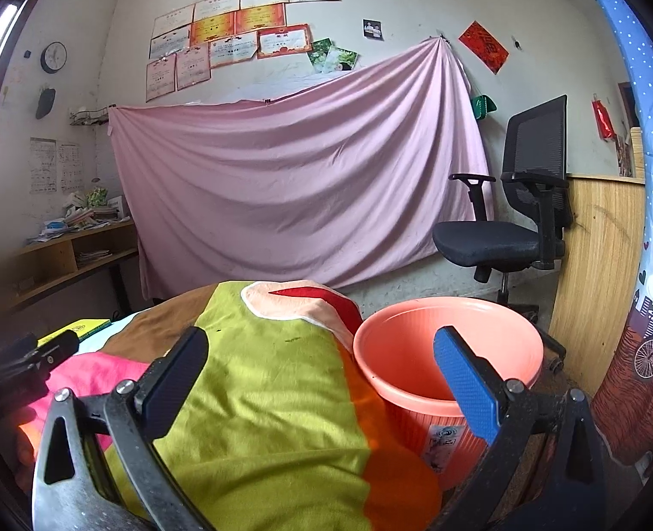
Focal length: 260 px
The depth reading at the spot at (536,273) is 138 cm.
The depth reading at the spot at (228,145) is 106 cm.
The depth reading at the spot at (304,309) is 39 cm.
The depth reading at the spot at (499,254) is 63 cm.
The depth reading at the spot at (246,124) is 104 cm.
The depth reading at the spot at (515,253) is 61 cm.
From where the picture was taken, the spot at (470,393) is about 8 cm away.
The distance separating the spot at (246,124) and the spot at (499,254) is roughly 113 cm.
